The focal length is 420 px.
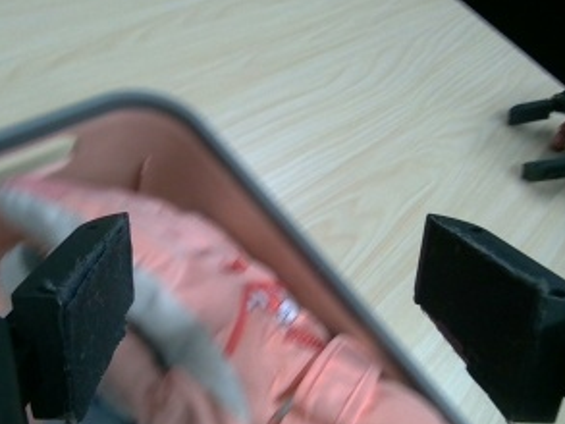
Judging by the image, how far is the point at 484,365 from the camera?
0.08m

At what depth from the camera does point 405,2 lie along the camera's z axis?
0.57 meters

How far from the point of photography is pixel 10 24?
0.32 metres

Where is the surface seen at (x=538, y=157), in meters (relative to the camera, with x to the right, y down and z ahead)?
(0.279, -0.060, 0.488)

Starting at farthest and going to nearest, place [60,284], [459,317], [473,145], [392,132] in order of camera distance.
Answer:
[473,145], [392,132], [459,317], [60,284]

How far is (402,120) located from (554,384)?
38.7 cm

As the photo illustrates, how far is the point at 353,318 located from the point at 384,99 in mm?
303

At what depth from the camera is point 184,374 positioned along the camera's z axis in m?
0.15

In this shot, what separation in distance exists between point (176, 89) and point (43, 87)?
10.3 cm

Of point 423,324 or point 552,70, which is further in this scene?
point 552,70

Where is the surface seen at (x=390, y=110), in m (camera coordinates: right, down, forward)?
(0.107, -0.102, 0.435)

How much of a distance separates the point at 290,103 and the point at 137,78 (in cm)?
13.7

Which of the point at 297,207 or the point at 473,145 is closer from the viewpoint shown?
the point at 297,207

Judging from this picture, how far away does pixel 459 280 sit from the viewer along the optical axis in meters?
0.09

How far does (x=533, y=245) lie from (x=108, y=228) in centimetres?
41.8

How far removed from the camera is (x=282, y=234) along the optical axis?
20.9 cm

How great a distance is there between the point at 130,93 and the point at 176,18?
22.0cm

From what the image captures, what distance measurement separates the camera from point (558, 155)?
1.654ft

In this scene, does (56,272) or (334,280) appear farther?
(334,280)

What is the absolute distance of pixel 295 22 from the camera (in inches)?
18.07

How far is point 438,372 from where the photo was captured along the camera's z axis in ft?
0.99

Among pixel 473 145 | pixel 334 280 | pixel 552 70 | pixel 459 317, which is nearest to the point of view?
pixel 459 317

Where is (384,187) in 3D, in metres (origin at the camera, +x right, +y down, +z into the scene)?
(0.087, -0.021, 0.375)
